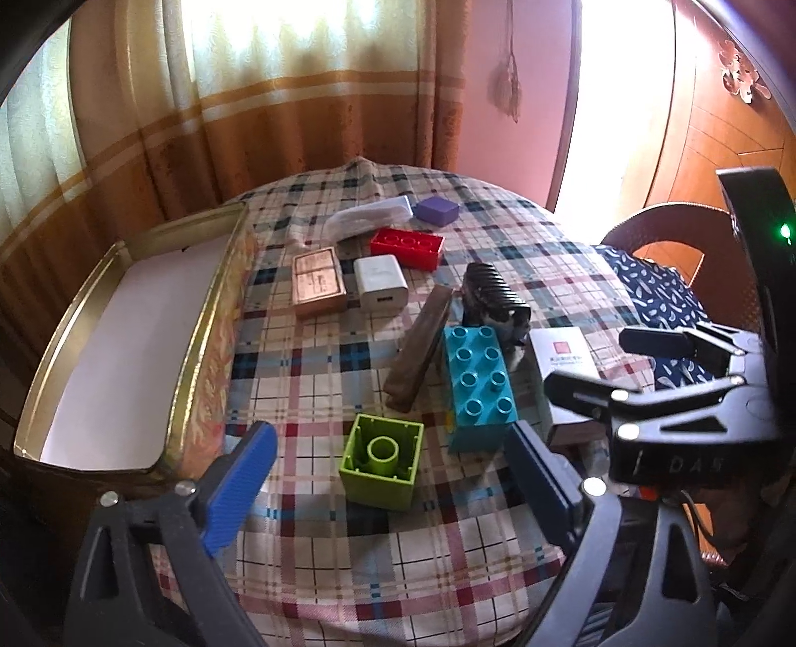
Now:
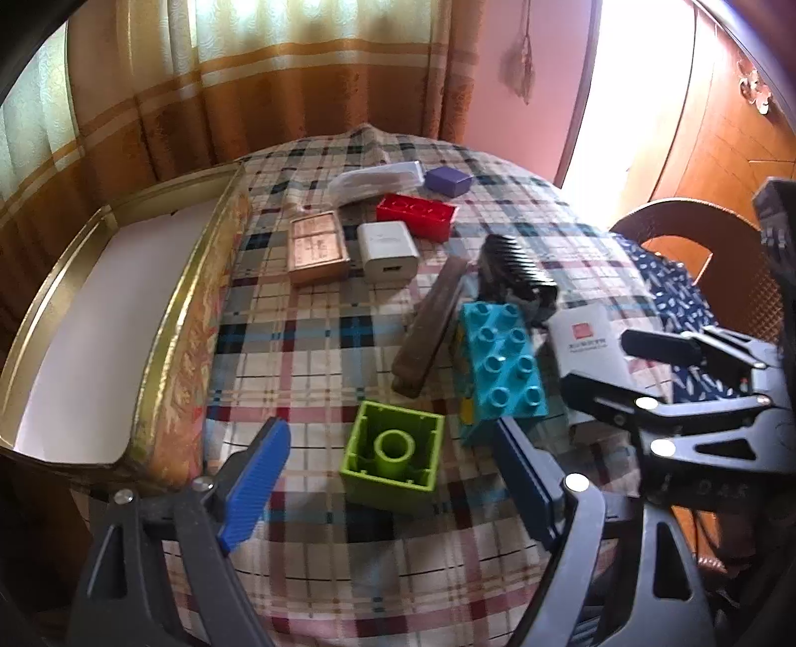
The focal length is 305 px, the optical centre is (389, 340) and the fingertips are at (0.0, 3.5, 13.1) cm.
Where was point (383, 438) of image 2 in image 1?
[373, 444]
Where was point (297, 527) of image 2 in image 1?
[305, 524]
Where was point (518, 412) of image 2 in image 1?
[492, 419]
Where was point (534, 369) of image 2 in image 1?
[506, 382]
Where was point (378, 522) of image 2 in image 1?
[376, 519]
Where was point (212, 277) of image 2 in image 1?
[226, 311]
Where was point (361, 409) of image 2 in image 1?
[356, 421]
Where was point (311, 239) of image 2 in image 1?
[312, 274]
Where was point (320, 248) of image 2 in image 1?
[321, 283]
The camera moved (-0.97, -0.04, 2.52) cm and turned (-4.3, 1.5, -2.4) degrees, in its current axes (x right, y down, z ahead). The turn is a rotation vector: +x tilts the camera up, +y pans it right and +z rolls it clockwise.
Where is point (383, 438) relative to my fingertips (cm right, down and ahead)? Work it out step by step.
Same point in image 1: (373, 444)
Lens distortion: too large to triangulate
Estimated depth: about 10.7 cm
Right of the camera: about -0.2 cm
Down from the camera: about 3.6 cm
From the fingertips = (right, down, depth) - fingertips = (-0.2, 3.6, 10.7) - (0.0, 3.5, 13.1) = (-0.2, 0.1, -2.4) cm
Would the fingertips close on that exact spot? yes
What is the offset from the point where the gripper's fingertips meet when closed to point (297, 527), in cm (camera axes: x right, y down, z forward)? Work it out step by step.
Same point in image 1: (305, 524)
Lens distortion: large, but it has little effect on this depth
With the camera's turn undone = (305, 524) rotated by (4.3, -1.5, 2.4) degrees = (293, 492)
Parallax in y = 492 - 527 = -35 px
Pixels from centre = 492 - 340 = 152 px
Depth = (focal length * move down - pixels from centre * move ahead) / parallax = (305 * (-0.04) - 152 * 2.52) / (-35) = (-12.2 - 383.04) / (-35) = -395.24 / (-35) = 11.3 cm
Right of the camera: about -4.1 cm
Down from the camera: about 8.3 cm
From the fingertips = (right, down, depth) - fingertips = (-4.1, 8.3, 11.3) - (0.0, 3.5, 13.1) = (-4.1, 4.8, -1.8) cm
Would the fingertips close on that exact spot? no
